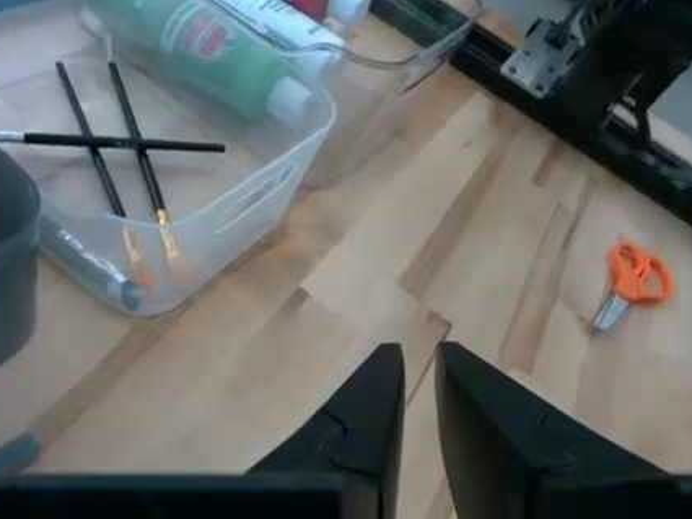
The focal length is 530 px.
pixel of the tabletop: x=531, y=251
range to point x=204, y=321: 11 in
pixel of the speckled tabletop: not in frame
